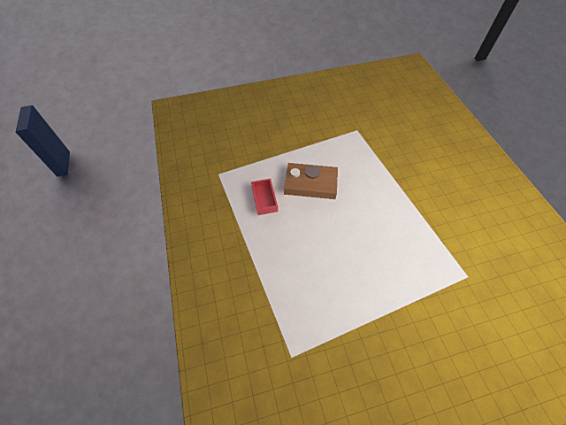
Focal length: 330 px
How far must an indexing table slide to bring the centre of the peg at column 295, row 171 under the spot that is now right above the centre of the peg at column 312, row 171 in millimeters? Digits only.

41

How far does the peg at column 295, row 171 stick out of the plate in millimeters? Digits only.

8

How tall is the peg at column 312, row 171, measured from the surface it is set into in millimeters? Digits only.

6

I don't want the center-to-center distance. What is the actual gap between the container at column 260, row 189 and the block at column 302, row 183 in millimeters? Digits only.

24

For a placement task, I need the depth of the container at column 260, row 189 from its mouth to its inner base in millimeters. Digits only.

17

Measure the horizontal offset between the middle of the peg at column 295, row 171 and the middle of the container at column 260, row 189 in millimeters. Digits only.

91

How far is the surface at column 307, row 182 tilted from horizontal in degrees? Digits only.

2

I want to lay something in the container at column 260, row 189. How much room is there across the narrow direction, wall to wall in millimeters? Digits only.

39

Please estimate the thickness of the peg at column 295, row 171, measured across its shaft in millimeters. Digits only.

22

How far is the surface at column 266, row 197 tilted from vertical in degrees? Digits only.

89

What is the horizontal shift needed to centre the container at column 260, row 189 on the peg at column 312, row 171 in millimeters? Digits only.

128

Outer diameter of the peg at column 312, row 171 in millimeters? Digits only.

36

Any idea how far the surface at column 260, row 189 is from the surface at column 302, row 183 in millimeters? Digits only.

102

